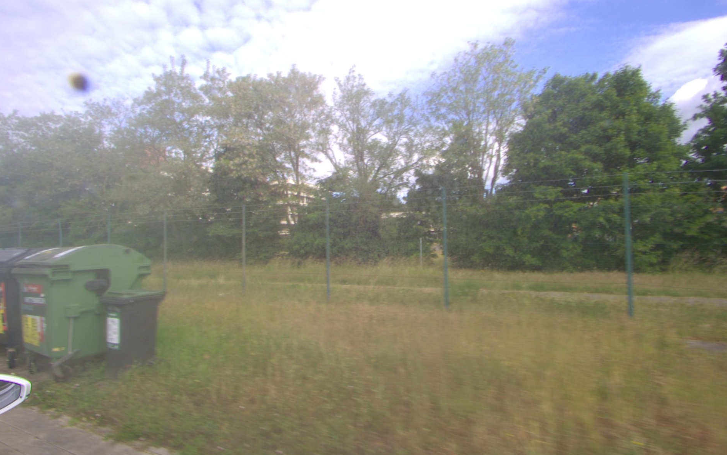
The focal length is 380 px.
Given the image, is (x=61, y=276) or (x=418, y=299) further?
(x=418, y=299)

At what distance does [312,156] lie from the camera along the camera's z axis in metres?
23.9

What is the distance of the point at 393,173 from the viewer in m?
23.9

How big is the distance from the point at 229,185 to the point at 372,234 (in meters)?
10.9

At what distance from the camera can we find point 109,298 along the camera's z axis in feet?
13.5

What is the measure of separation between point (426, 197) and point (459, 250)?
5070mm

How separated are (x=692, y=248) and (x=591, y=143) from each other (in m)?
6.07

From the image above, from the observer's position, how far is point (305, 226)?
24332 millimetres

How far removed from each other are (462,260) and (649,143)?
967cm

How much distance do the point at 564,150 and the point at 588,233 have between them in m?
4.73

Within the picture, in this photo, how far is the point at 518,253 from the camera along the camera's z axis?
18012 millimetres

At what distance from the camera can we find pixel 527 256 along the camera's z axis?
17.8 metres

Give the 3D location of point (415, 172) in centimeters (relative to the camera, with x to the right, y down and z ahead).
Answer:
(337, -342, 2473)

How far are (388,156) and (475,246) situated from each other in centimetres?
747

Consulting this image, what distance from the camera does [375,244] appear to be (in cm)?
2265

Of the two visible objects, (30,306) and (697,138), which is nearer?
(30,306)

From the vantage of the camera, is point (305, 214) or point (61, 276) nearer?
point (61, 276)

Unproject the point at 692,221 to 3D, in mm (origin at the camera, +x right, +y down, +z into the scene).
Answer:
(13455, -249, 15403)

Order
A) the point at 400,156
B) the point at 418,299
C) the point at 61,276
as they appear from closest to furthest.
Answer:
the point at 61,276 → the point at 418,299 → the point at 400,156

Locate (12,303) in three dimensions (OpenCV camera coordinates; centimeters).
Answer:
(-434, 90, 468)

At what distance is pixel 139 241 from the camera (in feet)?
104

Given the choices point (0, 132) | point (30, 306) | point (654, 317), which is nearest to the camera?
point (30, 306)

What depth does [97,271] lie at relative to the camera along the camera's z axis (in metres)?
4.25
